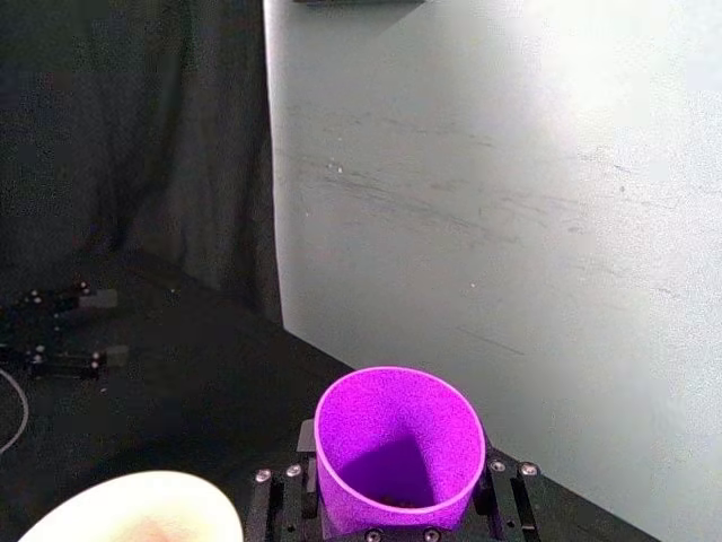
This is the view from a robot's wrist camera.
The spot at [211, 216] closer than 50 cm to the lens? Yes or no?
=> no
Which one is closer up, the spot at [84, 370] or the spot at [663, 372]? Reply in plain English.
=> The spot at [84, 370] sits closer.
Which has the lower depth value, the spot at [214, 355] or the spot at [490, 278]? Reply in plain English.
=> Should be the spot at [214, 355].
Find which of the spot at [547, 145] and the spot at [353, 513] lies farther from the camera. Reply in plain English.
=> My answer is the spot at [547, 145].
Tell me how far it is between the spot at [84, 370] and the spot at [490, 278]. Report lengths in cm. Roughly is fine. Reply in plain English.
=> They're about 59 cm apart.
